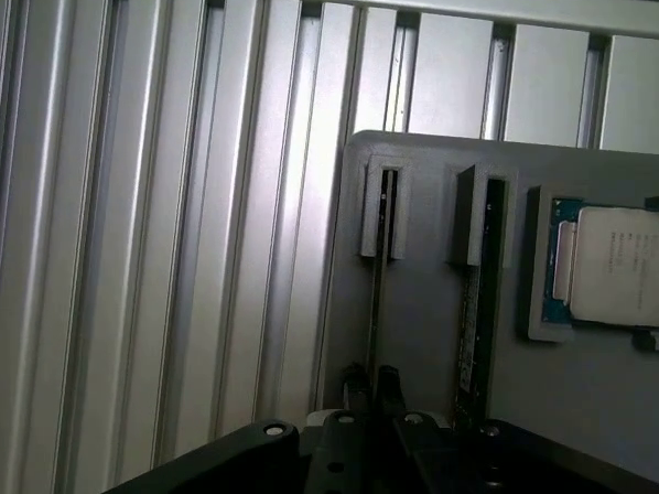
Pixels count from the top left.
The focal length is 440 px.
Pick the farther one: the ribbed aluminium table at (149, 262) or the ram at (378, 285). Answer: The ribbed aluminium table.
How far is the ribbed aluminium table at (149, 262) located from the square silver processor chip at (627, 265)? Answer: ~0.184 m.
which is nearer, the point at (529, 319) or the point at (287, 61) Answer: The point at (529, 319).
